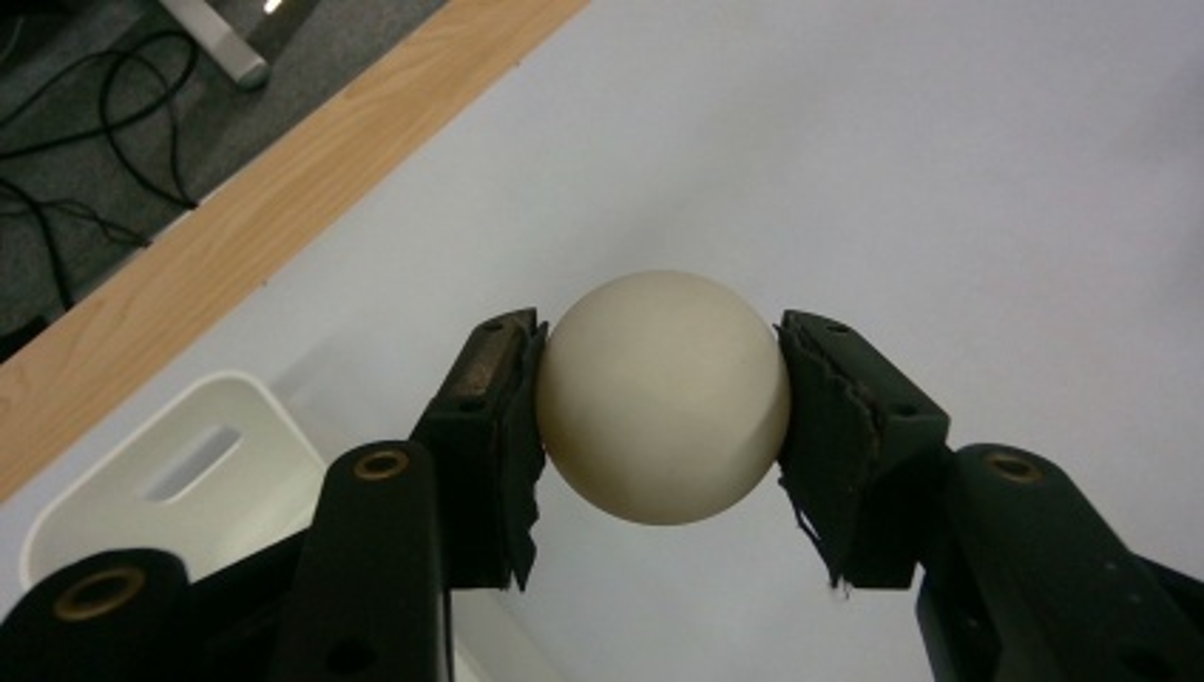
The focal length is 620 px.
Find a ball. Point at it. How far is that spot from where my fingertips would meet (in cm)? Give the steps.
Where the fingertips would meet: at (654, 382), depth ≈ 11.4 cm
Ball: at (663, 385), depth ≈ 8.6 cm
Ahead = object depth − fingertip depth = 8.6 − 11.4 = -2.8 cm
Right of the fingertips ≈ -0.1 cm
Down from the fingertips ≈ -0.1 cm
Straight-line distance = √(ahead² + right² + down²) = √((-2.8)² + (-0.1)² + (-0.1)²) = 2.8 cm
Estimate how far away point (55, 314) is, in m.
1.124
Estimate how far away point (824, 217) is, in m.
0.327
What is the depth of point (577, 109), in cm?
36.7
